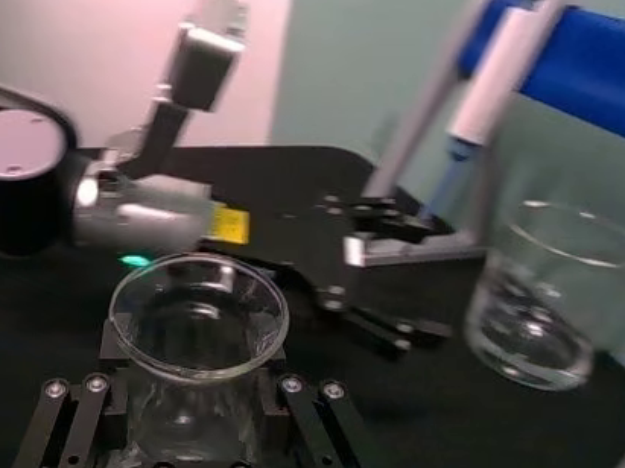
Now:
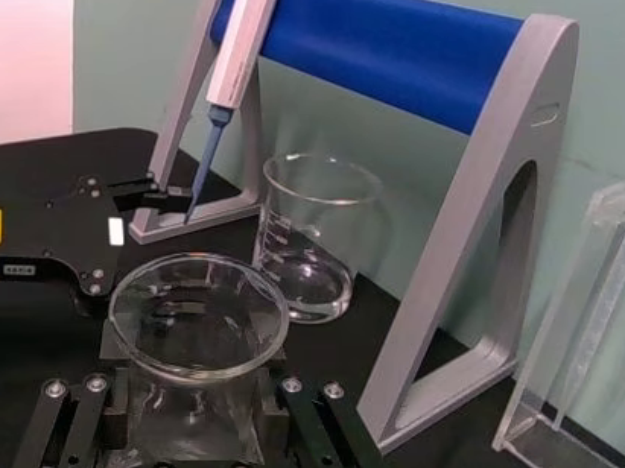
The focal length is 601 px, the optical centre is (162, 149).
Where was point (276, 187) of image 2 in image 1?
[517, 234]
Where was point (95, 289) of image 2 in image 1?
[330, 305]
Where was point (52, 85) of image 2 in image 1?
[255, 94]
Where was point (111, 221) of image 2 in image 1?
[347, 240]
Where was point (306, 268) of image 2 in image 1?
[534, 326]
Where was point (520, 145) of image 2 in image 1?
out of view
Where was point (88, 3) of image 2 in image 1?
[305, 17]
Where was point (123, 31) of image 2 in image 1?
[340, 48]
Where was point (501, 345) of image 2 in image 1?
out of view
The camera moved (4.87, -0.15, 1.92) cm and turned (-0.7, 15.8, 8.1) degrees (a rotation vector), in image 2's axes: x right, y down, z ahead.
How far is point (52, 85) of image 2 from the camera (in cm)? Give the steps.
Same point in image 1: (255, 94)
Lens distortion: small
Without the rotation = (255, 94) rotated by (0.7, -15.8, -8.1) degrees = (80, 86)
Disparity in x = 80 - 52 = 28 px
Pixels from centre = 80 - 162 = -82 px
Depth = (focal length * move right - pixels from centre * move ahead) / disparity = (601 * 4.87 - (-82) * 1.92) / 28 = (2926.87 - (-157.44)) / 28 = 3084.31 / 28 = 110.2 cm
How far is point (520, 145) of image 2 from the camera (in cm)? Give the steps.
Same point in image 1: out of view, so can't triangulate
Depth by eye ≈ 32.6 cm
